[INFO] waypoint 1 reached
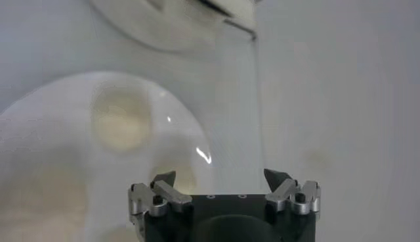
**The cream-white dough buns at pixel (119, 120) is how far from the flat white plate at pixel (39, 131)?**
about 9.3 cm

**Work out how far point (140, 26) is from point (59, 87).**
about 15.8 cm

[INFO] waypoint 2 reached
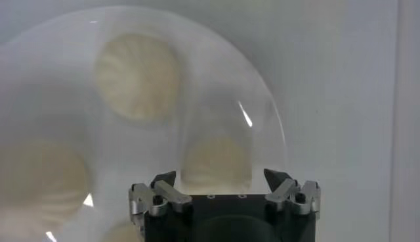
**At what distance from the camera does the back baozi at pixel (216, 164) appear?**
about 25.3 cm

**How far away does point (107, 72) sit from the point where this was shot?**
about 21.3 cm

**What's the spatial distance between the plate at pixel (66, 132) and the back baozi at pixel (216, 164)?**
about 15.8 cm

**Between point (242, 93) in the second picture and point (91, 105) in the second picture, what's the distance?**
about 16.1 cm

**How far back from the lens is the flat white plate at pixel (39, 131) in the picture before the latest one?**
about 23.7 cm

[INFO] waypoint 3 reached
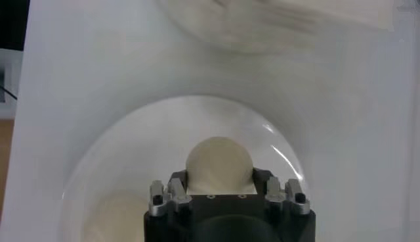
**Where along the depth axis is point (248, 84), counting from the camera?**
about 31.0 cm

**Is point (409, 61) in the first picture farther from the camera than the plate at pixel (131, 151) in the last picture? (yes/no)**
yes

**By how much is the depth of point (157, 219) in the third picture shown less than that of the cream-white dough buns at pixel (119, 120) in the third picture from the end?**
16.9 cm

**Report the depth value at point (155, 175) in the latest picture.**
about 27.2 cm

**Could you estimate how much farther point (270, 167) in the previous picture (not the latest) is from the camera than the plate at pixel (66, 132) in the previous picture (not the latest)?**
about 6.1 cm

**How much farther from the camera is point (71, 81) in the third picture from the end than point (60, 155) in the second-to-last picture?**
5.1 cm

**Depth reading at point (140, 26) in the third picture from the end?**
about 34.0 cm

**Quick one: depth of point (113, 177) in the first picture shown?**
about 29.4 cm

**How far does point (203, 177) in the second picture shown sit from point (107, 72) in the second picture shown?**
about 14.9 cm

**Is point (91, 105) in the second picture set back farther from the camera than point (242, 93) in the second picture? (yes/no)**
no

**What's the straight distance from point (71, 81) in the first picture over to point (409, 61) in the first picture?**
about 55.1 cm

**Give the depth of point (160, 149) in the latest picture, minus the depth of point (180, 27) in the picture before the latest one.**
4.9 cm

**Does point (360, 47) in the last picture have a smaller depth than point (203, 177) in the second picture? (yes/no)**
no

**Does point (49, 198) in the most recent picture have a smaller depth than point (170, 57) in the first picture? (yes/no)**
yes

